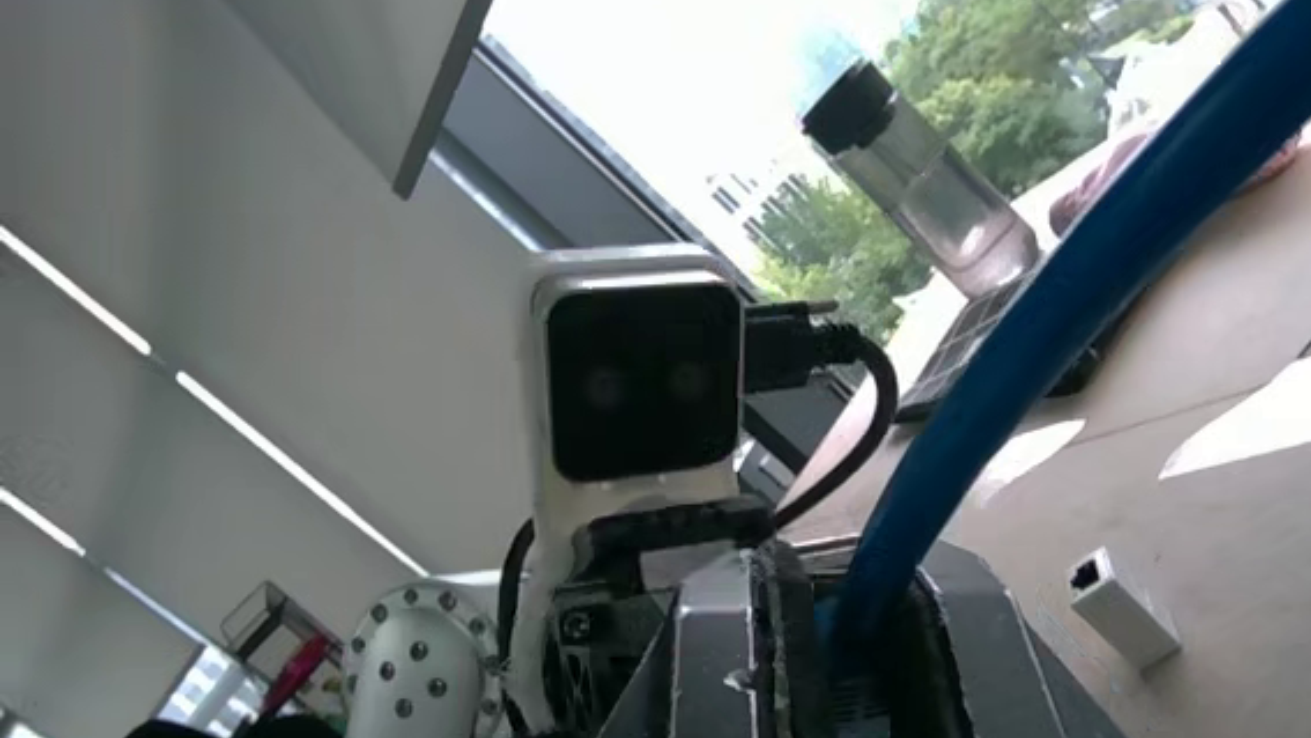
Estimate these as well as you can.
The coupler is roughly 0.8in across.
In real life, the coupler is about 1.7in long.
